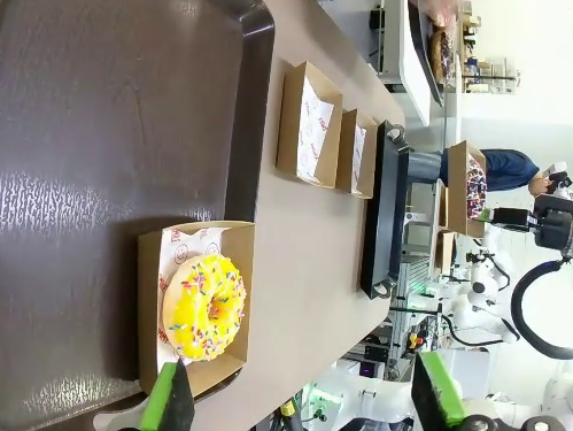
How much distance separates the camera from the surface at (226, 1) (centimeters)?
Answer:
36.6 cm
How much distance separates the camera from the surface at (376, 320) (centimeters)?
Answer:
99.4 cm
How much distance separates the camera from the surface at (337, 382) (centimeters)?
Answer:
103.3 cm
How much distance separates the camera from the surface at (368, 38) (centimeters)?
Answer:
335.4 cm
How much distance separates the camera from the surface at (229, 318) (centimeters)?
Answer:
35.5 cm
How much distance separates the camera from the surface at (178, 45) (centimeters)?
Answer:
32.3 cm
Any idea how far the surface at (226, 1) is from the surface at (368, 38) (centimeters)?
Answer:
335.9 cm
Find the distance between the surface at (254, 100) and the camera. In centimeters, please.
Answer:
40.4 cm
